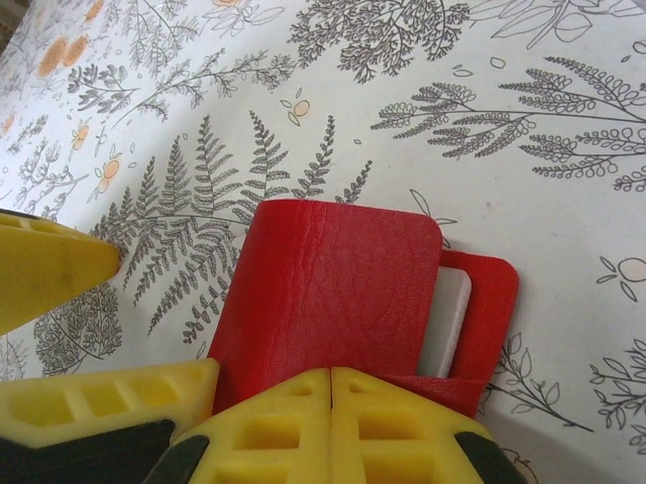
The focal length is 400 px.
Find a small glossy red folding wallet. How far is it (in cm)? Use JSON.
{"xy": [333, 284], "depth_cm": 10.3}
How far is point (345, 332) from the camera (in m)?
0.10
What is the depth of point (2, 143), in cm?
32.3
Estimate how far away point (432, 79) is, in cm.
13.0
